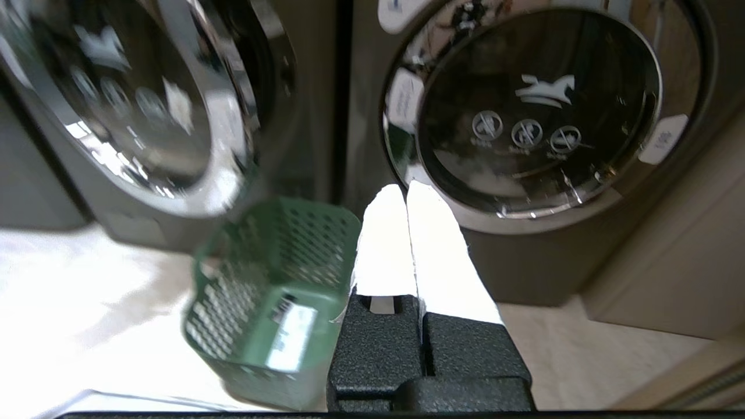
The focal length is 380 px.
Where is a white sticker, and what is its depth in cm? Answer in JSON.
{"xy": [671, 125], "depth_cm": 65.4}
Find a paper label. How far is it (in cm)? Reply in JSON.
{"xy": [407, 86], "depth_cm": 66.4}
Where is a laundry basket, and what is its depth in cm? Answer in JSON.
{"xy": [270, 300], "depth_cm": 100.7}
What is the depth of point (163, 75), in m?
0.712
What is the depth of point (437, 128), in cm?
71.9
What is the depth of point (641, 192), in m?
0.764
